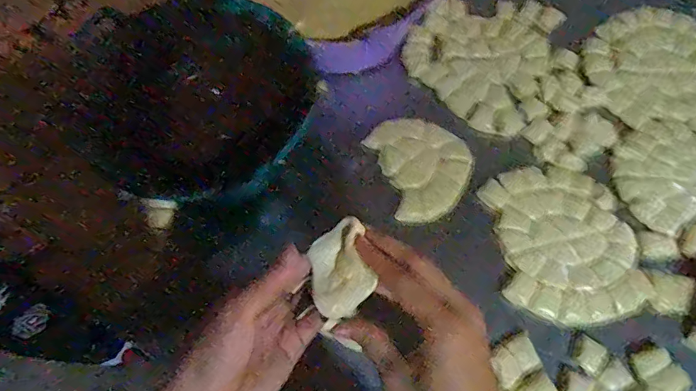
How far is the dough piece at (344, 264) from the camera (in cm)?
33.2
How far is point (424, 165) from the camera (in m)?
0.653
